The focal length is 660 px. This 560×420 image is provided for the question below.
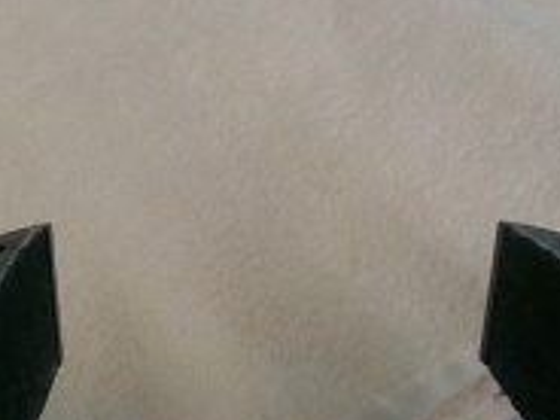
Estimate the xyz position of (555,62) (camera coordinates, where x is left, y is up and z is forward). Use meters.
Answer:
(-0.070, 0.038, 0.181)

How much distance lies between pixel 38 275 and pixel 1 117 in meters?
0.10

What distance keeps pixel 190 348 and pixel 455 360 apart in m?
0.05

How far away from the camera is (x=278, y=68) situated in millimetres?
183

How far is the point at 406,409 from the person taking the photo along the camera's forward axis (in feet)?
0.42

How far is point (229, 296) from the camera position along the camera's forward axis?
0.14m

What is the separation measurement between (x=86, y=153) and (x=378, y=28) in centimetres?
8.8

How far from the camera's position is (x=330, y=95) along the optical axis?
0.18 metres

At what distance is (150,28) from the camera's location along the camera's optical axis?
0.19 m

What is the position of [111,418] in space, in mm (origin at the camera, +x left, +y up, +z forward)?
(25, -30, 93)

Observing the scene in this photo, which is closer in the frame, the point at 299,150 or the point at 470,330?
the point at 470,330

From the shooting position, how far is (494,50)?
18.4 cm

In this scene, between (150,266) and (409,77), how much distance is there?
86 millimetres

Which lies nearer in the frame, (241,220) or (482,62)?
(241,220)

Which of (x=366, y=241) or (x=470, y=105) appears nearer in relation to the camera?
(x=366, y=241)

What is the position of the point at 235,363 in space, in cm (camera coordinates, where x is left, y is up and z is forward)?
(0.9, -3.1, 13.3)

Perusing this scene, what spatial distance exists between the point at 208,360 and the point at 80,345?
2.6 centimetres

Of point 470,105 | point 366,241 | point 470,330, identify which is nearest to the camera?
point 470,330

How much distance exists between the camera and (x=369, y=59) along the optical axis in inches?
7.30

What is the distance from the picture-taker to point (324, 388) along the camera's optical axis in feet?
0.43

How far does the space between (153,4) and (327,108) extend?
0.205ft

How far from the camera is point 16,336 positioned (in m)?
0.07

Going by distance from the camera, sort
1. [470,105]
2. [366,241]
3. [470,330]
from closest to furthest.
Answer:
[470,330], [366,241], [470,105]
